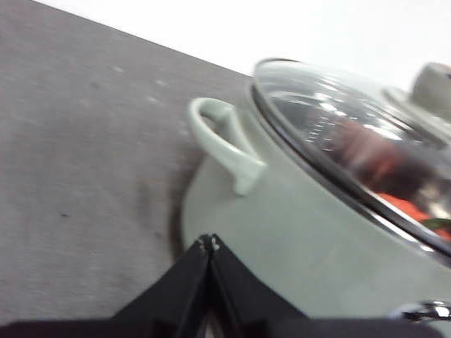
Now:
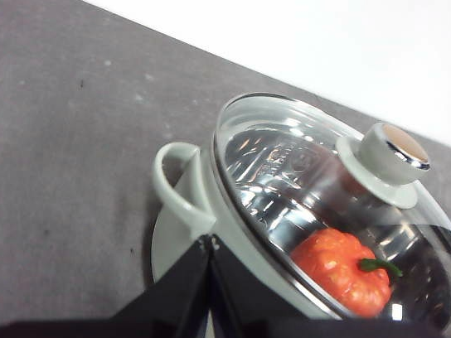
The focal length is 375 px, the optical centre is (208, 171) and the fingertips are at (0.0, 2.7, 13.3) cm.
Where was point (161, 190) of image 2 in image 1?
[202, 136]
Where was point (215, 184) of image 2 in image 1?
[260, 129]
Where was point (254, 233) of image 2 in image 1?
[319, 170]
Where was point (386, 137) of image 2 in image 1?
[444, 70]
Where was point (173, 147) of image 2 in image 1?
[206, 103]
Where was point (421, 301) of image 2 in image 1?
out of view
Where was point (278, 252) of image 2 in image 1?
[352, 185]
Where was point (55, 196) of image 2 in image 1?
[71, 182]
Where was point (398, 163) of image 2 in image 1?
out of view
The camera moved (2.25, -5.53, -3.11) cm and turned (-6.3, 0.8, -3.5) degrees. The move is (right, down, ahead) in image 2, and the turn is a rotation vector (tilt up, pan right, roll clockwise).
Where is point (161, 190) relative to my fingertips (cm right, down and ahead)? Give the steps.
Match in image 1: (202, 136)
Lens distortion: small
With the camera's turn undone = (202, 136) rotated by (6.3, -0.8, 3.5) degrees = (200, 93)
Parallax in y = 93 - 190 = -97 px
Pixels from centre = 93 - 171 = -78 px
Depth = (focal length * move down - pixels from centre * move ahead) / parallax = (375 * (-5.53) - (-78) * (-3.11)) / (-97) = (-2073.75 - 242.58) / (-97) = -2316.33 / (-97) = 23.9 cm
Right of the camera = (x - centre x) * depth / focal length = (161 - 208) * 23.9 / 375 = -3.0 cm
Down from the camera = (y - centre y) * depth / focal length = (190 - 171) * 23.9 / 375 = 1.2 cm
From the fingertips = (right, down, depth) - fingertips = (-3.0, 1.2, 23.9) - (0.0, 2.7, 13.3) = (-3.0, -1.5, 10.6) cm
Between the fingers? no
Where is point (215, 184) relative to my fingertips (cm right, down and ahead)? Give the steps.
Match in image 1: (260, 129)
Lens distortion: small
With the camera's turn undone = (260, 129) rotated by (6.3, -0.8, 3.5) degrees = (259, 90)
Parallax in y = 90 - 184 = -94 px
Pixels from centre = 90 - 171 = -81 px
Depth = (focal length * move down - pixels from centre * move ahead) / parallax = (375 * (-5.53) - (-81) * (-3.11)) / (-94) = (-2073.75 - 251.91) / (-94) = -2325.66 / (-94) = 24.7 cm
Right of the camera = (x - centre x) * depth / focal length = (215 - 208) * 24.7 / 375 = 0.5 cm
Down from the camera = (y - centre y) * depth / focal length = (184 - 171) * 24.7 / 375 = 0.9 cm
From the fingertips = (right, down, depth) - fingertips = (0.5, 0.9, 24.7) - (0.0, 2.7, 13.3) = (0.5, -1.8, 11.4) cm
Between the fingers? no
